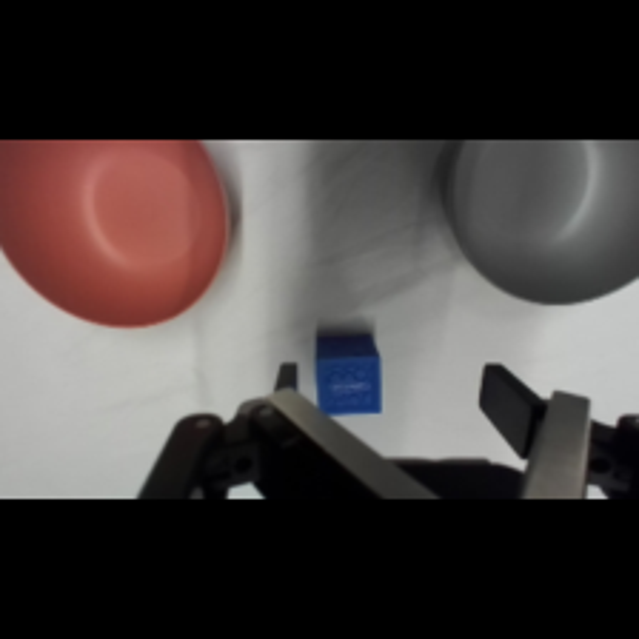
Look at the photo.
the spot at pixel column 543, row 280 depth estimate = 0.29 metres
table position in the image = column 286, row 300
